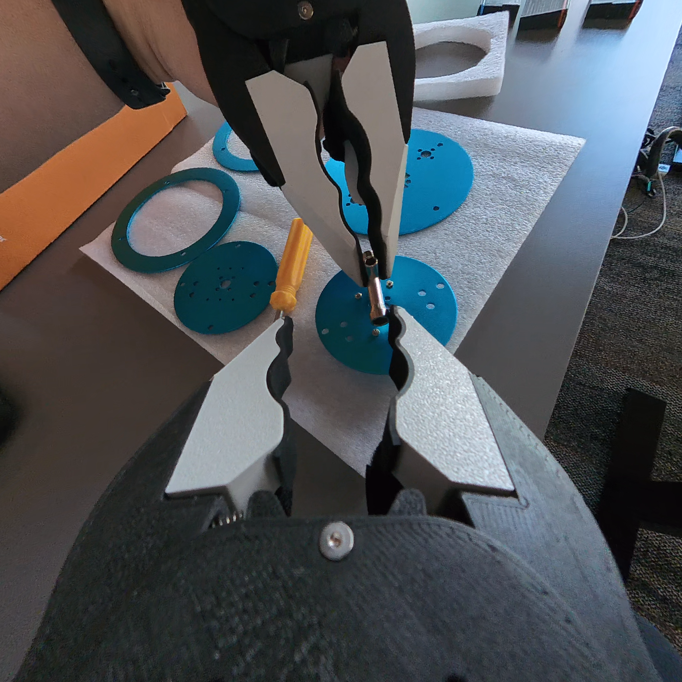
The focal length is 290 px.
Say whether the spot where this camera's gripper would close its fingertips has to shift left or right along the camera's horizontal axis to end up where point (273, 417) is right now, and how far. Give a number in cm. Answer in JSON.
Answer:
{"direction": "left", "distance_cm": 1.7}

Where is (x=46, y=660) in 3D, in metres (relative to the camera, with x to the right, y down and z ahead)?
(-0.042, 0.046, 0.041)

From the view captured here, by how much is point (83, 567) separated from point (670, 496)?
2.685 ft

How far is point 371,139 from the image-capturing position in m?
0.133

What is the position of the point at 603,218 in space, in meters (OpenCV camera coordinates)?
(0.167, -0.078, 0.182)

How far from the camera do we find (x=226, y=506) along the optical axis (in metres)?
0.063

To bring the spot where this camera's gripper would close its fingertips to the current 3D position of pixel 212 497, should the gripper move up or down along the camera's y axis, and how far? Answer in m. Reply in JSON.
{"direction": "down", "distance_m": 0.047}

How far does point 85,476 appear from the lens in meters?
0.170

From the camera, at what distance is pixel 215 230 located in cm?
23.4

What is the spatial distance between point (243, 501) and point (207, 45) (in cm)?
16.4

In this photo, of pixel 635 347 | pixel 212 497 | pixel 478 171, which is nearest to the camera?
pixel 212 497

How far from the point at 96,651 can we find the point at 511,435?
3.41 inches

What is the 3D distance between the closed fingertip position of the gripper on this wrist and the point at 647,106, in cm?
29.0

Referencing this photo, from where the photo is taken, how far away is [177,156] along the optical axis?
0.301m

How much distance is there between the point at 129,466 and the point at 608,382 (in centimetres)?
104.5

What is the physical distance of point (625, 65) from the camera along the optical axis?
0.238 m

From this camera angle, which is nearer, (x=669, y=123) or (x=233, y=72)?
(x=233, y=72)

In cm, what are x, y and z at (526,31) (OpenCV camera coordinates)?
(18.3, -30.6, 28.3)

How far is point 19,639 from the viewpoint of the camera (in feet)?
0.462

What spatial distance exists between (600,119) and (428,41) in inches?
7.77

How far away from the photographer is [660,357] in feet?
2.531

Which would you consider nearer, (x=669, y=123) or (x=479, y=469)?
(x=479, y=469)

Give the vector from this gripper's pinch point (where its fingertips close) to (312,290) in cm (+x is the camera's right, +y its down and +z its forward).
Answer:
(-1.8, -2.1, 4.1)

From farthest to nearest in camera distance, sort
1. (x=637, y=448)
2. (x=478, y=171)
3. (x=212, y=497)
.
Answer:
(x=637, y=448), (x=478, y=171), (x=212, y=497)

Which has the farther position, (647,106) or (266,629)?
(647,106)

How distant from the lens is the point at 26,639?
140 mm

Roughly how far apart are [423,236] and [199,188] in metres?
0.210
